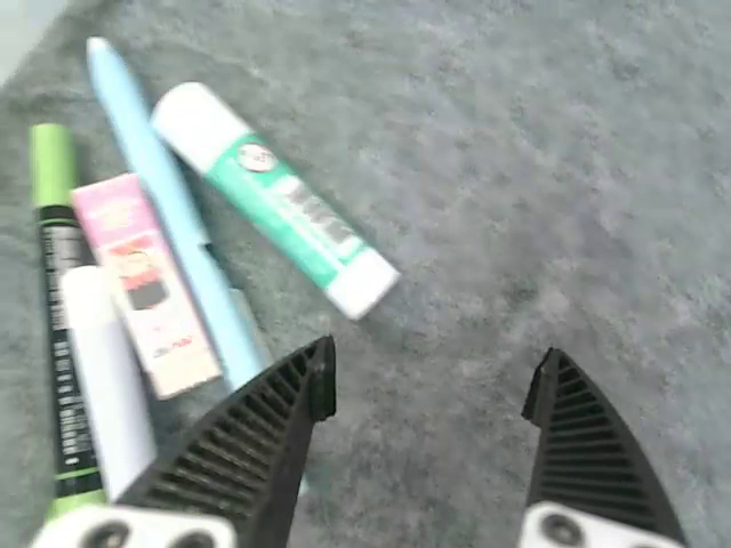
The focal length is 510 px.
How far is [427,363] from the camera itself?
15.8cm

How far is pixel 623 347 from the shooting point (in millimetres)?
174

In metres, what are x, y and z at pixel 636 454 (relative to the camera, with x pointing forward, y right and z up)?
(0.091, 0.046, -0.032)

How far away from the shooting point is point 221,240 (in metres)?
0.156

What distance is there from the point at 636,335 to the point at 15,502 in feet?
0.621

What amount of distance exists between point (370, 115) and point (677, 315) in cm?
12.8

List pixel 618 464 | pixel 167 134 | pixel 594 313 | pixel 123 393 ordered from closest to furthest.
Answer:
pixel 618 464 < pixel 123 393 < pixel 167 134 < pixel 594 313

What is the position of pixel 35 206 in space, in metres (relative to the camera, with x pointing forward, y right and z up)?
(0.146, -0.097, 0.019)

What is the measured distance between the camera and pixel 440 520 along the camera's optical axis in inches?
5.78

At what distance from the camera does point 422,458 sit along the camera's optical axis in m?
0.150

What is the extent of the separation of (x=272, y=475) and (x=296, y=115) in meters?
0.121

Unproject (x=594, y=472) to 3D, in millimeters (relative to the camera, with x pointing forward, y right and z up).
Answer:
(88, 37, -34)

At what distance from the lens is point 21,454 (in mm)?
131

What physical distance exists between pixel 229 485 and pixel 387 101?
5.42 inches

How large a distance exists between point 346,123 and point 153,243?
0.075 meters

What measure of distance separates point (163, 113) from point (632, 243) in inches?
6.30

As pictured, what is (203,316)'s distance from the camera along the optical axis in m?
0.137

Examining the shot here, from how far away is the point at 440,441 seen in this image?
15.3 cm

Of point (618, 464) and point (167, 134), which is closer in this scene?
point (618, 464)

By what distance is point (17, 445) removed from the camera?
0.132 meters

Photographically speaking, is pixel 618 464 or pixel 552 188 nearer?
pixel 618 464

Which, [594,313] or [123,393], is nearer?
[123,393]

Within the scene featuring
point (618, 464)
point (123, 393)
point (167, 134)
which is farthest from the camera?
point (167, 134)
